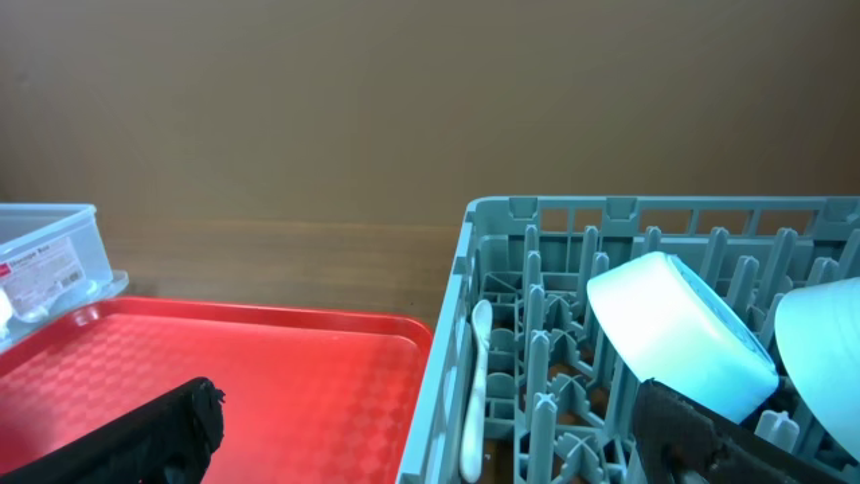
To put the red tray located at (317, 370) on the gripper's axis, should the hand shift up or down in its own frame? down
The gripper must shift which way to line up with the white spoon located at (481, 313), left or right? right
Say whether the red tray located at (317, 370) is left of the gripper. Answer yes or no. yes
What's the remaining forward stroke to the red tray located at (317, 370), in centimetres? 23.0 cm
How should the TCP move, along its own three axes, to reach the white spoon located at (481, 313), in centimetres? right: 4.6 cm, down: 14.0 cm and forward: 24.0 cm
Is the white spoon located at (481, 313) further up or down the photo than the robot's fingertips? up
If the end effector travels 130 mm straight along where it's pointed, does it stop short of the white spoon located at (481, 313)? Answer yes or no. yes
